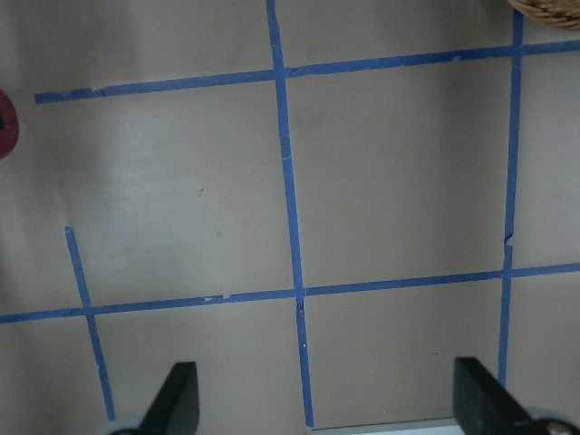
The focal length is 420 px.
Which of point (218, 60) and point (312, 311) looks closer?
point (218, 60)

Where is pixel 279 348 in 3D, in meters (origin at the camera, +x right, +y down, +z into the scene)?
(-0.015, 0.155, 0.501)

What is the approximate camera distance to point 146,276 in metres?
0.47

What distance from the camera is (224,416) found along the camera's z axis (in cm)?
52.6

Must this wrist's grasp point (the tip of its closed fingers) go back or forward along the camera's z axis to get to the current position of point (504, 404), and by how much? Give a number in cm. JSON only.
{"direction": "back", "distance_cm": 4.7}

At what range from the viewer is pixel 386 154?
440mm

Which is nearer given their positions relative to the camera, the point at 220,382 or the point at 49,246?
the point at 49,246

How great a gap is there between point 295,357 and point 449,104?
0.33 metres

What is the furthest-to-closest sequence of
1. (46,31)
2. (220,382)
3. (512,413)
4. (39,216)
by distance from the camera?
1. (220,382)
2. (39,216)
3. (46,31)
4. (512,413)

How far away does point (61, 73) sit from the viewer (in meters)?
0.42

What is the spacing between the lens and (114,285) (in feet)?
1.57

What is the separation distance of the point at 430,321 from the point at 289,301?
16.6 centimetres

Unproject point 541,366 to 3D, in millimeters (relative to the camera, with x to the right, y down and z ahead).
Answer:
(303, 181, 509)

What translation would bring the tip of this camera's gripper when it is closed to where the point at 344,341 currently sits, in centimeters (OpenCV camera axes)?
(5.1, 8.9, 33.8)

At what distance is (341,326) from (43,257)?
0.34 metres

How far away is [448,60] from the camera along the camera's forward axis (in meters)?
0.42

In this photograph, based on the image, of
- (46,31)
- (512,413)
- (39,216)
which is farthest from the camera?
(39,216)

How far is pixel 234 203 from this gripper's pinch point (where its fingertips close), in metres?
0.31

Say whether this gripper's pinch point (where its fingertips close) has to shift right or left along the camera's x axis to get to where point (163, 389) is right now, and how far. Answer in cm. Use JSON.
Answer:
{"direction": "left", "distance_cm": 5.0}

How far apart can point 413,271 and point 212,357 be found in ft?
0.84

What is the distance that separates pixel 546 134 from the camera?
1.429ft

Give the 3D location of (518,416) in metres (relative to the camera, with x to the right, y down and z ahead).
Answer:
(0.059, 0.052, 0.110)

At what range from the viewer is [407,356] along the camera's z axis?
1.654 feet

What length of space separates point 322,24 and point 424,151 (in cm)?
16.4

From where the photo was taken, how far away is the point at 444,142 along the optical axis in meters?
0.44

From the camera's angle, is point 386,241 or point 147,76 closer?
point 147,76
